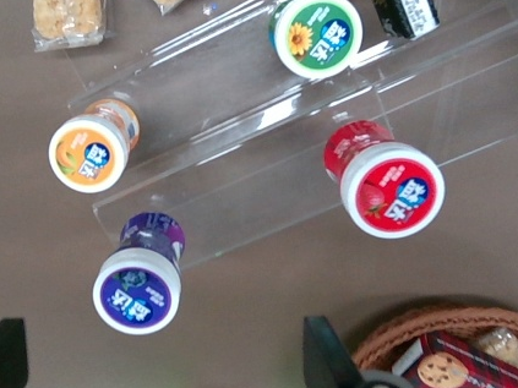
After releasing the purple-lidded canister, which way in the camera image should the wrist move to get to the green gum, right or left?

right

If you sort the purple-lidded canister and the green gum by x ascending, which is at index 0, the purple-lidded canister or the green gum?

the purple-lidded canister

